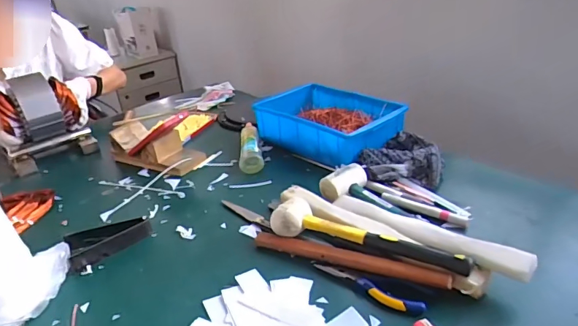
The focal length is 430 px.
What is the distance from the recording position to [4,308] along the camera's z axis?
535 mm

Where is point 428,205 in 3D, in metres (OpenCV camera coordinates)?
(0.229, 0.069, 0.703)

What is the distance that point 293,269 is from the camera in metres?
0.599

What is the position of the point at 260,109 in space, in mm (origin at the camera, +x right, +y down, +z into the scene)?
(-64, -119, 956)

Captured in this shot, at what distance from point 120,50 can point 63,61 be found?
155.7 cm

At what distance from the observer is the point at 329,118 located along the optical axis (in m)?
0.911

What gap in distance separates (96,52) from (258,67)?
2.472 ft

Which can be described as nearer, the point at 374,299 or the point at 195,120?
the point at 374,299

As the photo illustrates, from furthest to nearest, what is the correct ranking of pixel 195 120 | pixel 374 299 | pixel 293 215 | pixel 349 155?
pixel 195 120
pixel 349 155
pixel 293 215
pixel 374 299

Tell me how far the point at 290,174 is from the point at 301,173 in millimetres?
22

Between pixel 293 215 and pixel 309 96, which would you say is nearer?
pixel 293 215

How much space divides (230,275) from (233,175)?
30.7cm

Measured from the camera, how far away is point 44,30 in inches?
45.38

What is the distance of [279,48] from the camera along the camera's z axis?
5.874 feet

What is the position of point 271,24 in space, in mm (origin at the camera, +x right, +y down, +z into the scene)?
(-71, -576, 1790)

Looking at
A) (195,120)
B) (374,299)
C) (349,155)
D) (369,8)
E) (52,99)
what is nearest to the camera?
(374,299)

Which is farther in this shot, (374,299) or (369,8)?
(369,8)

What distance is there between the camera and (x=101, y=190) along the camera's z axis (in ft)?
2.816

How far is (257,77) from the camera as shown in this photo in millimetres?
1907

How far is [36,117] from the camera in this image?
94.9 centimetres

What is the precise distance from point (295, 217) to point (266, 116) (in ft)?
1.201

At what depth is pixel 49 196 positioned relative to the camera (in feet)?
2.731

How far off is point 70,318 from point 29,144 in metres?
0.584
